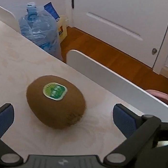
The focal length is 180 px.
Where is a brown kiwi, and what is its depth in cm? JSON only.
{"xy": [55, 101], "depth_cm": 15.6}
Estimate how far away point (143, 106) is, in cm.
16.4
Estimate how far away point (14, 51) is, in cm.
25.5
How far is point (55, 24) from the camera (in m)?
1.008
